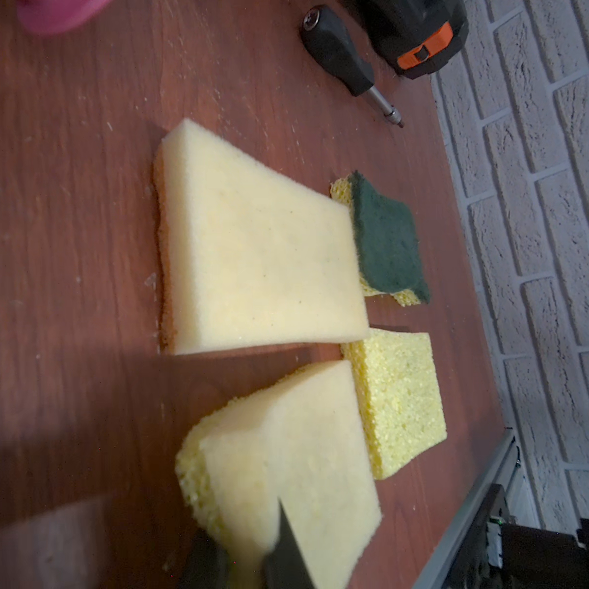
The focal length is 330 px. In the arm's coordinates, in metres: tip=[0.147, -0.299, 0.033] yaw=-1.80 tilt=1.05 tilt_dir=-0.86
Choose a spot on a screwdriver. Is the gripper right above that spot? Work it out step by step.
Screwdriver: at (323, 33)
Going straight down, the gripper lands at: (197, 481)
Gap right in the image ~ 0.079 m
Gap up in the image ~ 0.254 m
Image right, in the arm's axes = (cos(yaw), sin(yaw)) = (cos(-1.80), sin(-1.80)) = (-0.227, -0.974)
Image up, in the arm's axes = (-sin(yaw), cos(yaw)) = (0.974, -0.227)
Move = gap right * image right + gap up * image up = 0.079 * (-0.227, -0.974) + 0.254 * (0.974, -0.227) = (0.229, -0.135) m
Target = tip + move = (0.147, -0.299) + (0.229, -0.135) = (0.376, -0.434) m
Distance to move = sqrt(0.229**2 + (-0.135)**2) = 0.266 m
Lined up (within 0.02 m)? 0.266 >= 0.02, so no
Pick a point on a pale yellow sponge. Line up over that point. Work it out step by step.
Pale yellow sponge: at (392, 359)
Going straight down, the gripper lands at: (197, 481)
Gap right in the image ~ 0.134 m
Gap up in the image ~ 0.050 m
Image right, in the arm's axes = (cos(yaw), sin(yaw)) = (cos(-1.80), sin(-1.80)) = (-0.227, -0.974)
Image up, in the arm's axes = (-sin(yaw), cos(yaw)) = (0.974, -0.227)
Move = gap right * image right + gap up * image up = 0.134 * (-0.227, -0.974) + 0.050 * (0.974, -0.227) = (0.018, -0.142) m
Target = tip + move = (0.147, -0.299) + (0.018, -0.142) = (0.165, -0.441) m
Distance to move = sqrt(0.018**2 + (-0.142)**2) = 0.143 m
Lined up before moving (within 0.02 m)? 0.143 >= 0.02, so no
